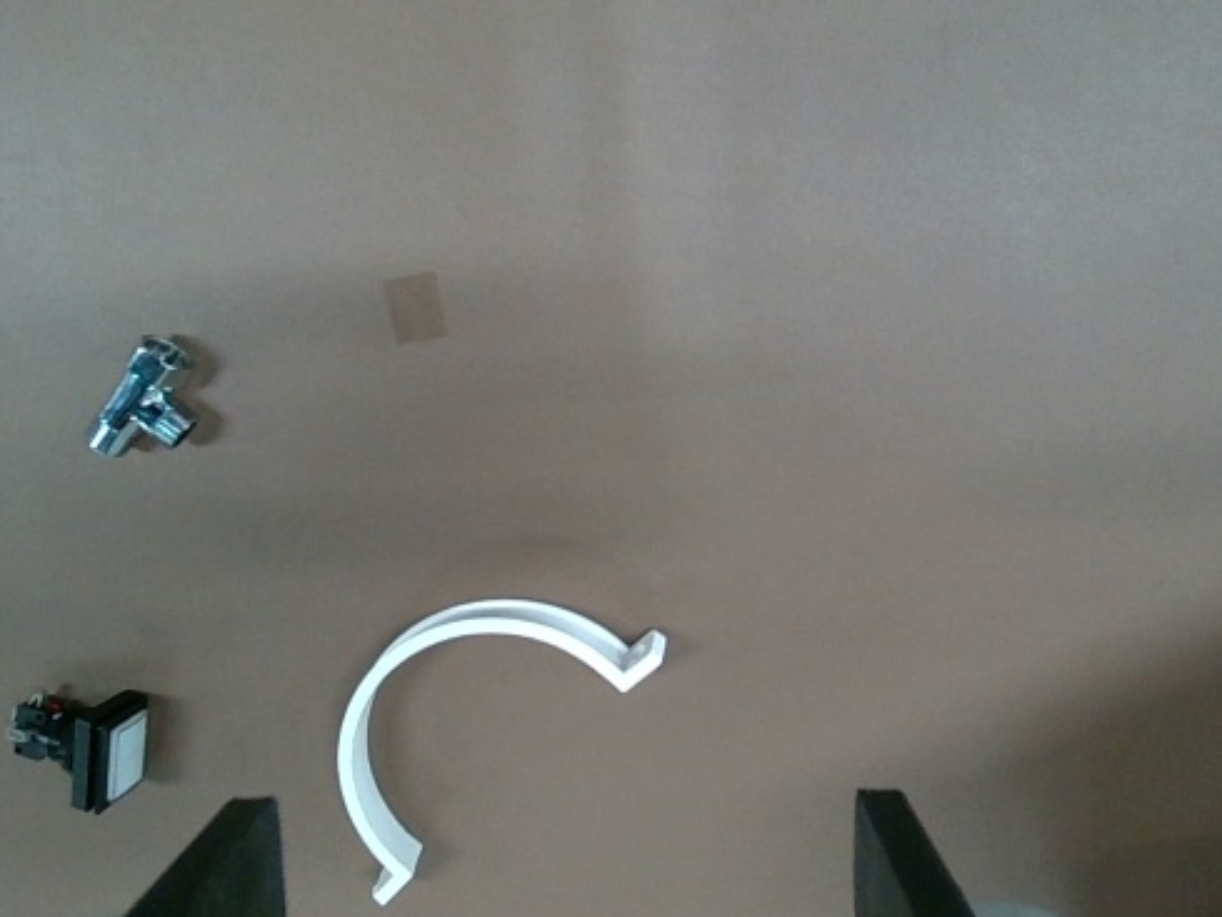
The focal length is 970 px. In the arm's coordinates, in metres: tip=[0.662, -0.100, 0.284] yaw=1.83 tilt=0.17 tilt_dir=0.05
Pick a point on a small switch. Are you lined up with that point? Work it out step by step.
Small switch: at (88, 748)
Where the gripper would land: (633, 425)
Error right in the picture ≈ -0.259 m
Error up in the picture ≈ -0.145 m
Picture right, in the arm's axes = (cos(yaw), sin(yaw)) = (cos(1.83), sin(1.83)) = (-0.256, 0.967)
Picture up, in the arm's axes = (-sin(yaw), cos(yaw)) = (-0.967, -0.256)
Move = error right × picture right + error up × picture up = -0.259 × (-0.256, 0.967) + (-0.145) × (-0.967, -0.256) = (0.207, -0.213) m
Target = tip + move = (0.662, -0.100) + (0.207, -0.213) = (0.869, -0.313) m
Length of the move = √(0.207² + (-0.213)²) = 0.297 m
Lined up (within 0.02 m)? 0.297 ≥ 0.02, so no
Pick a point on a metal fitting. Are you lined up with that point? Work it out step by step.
Metal fitting: at (148, 398)
Where the gripper would land: (633, 425)
Error right in the picture ≈ -0.215 m
Error up in the picture ≈ 0.019 m
Picture right, in the arm's axes = (cos(yaw), sin(yaw)) = (cos(1.83), sin(1.83)) = (-0.256, 0.967)
Picture up, in the arm's axes = (-sin(yaw), cos(yaw)) = (-0.967, -0.256)
Move = error right × picture right + error up × picture up = -0.215 × (-0.256, 0.967) + 0.019 × (-0.967, -0.256) = (0.037, -0.213) m
Target = tip + move = (0.662, -0.100) + (0.037, -0.213) = (0.699, -0.313) m
Length of the move = √(0.037² + (-0.213)²) = 0.216 m
Lined up (within 0.02 m)? 0.216 ≥ 0.02, so no
